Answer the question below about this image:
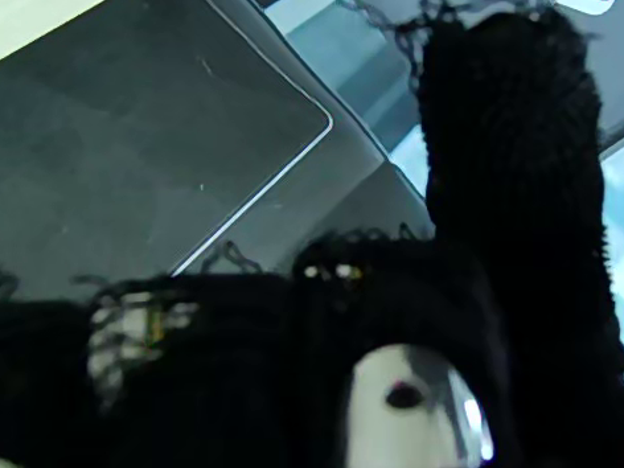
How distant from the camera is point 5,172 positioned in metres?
0.46

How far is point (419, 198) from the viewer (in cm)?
56.3

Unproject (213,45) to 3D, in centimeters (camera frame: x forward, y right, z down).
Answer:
(54.0, -7.0, -14.0)

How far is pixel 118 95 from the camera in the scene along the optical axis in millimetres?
496

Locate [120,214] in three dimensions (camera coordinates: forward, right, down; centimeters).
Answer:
(47.4, -11.5, -1.4)

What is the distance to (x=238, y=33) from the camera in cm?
55.2

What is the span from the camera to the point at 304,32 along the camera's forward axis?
579 mm

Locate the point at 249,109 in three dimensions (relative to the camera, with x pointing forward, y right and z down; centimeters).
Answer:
(53.3, -4.4, -9.2)

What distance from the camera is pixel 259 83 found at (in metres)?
0.54

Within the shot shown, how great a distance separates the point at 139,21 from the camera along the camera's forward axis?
0.52 metres

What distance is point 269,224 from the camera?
507mm

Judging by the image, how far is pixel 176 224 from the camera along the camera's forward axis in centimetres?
48.4
